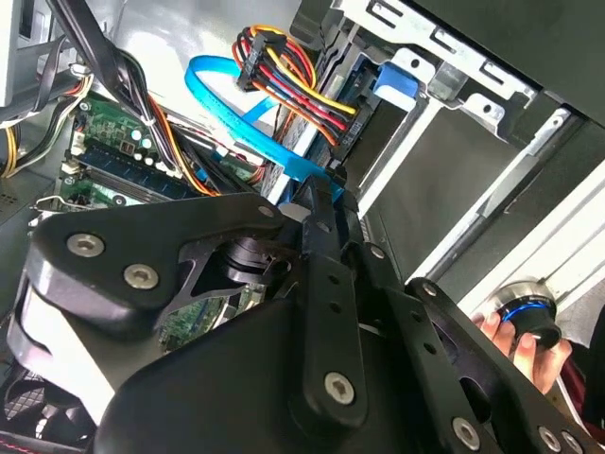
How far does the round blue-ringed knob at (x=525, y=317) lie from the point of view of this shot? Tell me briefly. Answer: Looking through the camera, the round blue-ringed knob at (x=525, y=317) is about 38.7 cm away.
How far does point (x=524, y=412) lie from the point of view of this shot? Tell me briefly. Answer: Looking through the camera, point (x=524, y=412) is about 8.2 cm away.
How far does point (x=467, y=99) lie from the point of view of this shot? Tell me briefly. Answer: Looking through the camera, point (x=467, y=99) is about 14.8 cm away.
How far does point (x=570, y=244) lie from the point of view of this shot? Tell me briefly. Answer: Looking through the camera, point (x=570, y=244) is about 38.1 cm away.
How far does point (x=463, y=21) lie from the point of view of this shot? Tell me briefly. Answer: Looking through the camera, point (x=463, y=21) is about 11.9 cm away.
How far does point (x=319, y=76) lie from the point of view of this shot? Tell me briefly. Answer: Looking through the camera, point (x=319, y=76) is about 21.6 cm away.
